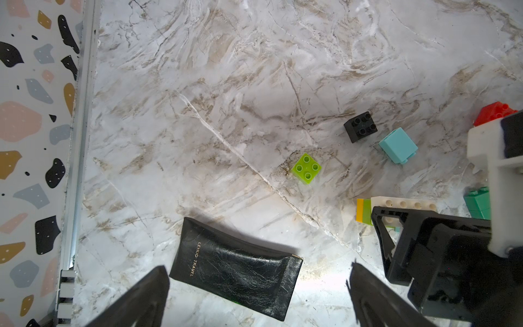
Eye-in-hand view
How far must I translate sideways so my jaws align with the black leather pouch at pixel column 235, row 268? Roughly is fine.
Left by 3 cm.
Looking at this photo, what's the depth of the black leather pouch at pixel column 235, row 268? Roughly is fine.
Approximately 25 cm.
